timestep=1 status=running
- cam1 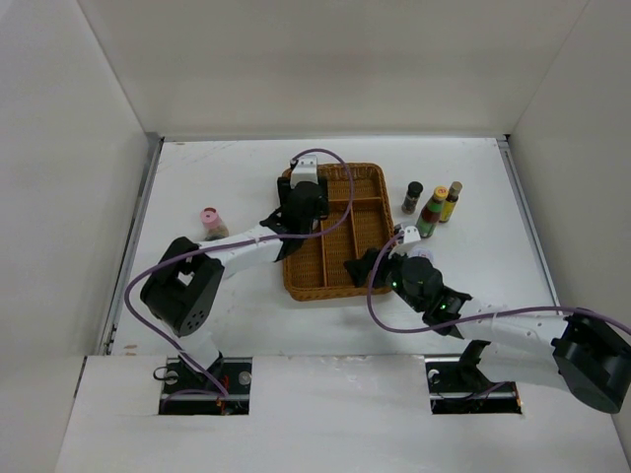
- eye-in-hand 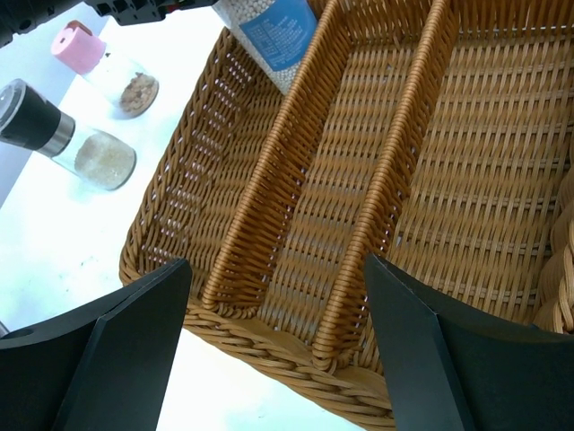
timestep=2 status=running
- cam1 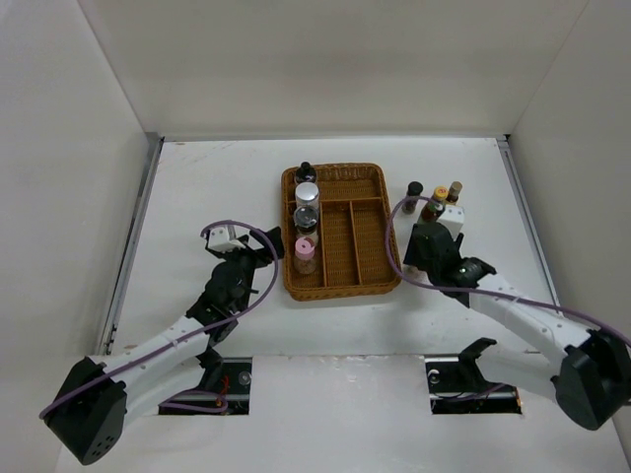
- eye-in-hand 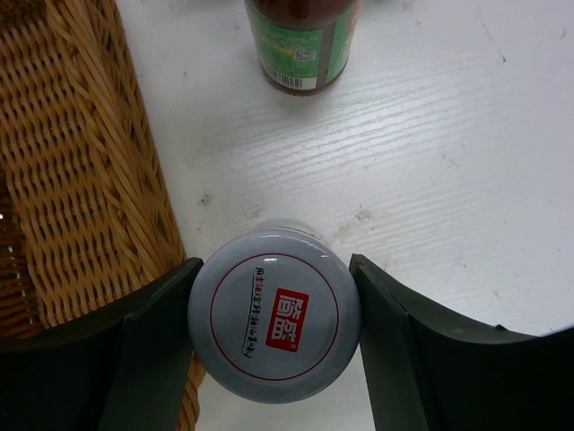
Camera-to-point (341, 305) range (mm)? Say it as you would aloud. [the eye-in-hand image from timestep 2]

One hundred ten millimetres

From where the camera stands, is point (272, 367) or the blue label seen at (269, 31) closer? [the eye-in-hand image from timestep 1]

Point (272, 367)

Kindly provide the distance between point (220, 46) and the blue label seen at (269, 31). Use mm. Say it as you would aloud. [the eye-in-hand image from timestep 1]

Eighty-eight millimetres

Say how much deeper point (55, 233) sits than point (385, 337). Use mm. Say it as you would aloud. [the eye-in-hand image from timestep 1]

Three hundred forty-one millimetres

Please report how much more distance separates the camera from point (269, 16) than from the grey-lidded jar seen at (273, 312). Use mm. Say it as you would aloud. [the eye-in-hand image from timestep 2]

Twenty-five millimetres

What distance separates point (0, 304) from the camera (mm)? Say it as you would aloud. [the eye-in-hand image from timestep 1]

Four hundred sixty millimetres

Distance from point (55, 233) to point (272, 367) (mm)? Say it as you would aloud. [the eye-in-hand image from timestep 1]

Four hundred six millimetres

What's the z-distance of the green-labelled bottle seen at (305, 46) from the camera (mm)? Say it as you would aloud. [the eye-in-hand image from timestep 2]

One hundred fifty millimetres

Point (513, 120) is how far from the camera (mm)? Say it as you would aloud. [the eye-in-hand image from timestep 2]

Two hundred thirteen millimetres

